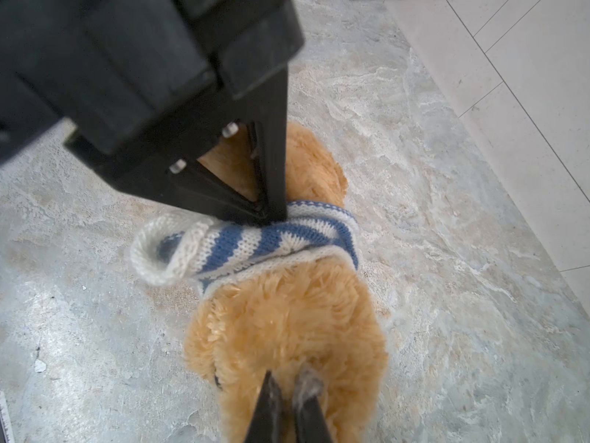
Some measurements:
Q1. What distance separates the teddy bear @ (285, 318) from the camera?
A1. It's 96 mm away.

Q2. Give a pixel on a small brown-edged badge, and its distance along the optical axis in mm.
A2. I'd need a view that shows the small brown-edged badge, and this one doesn't.

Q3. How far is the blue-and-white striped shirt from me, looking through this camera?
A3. Estimated at 106 mm.

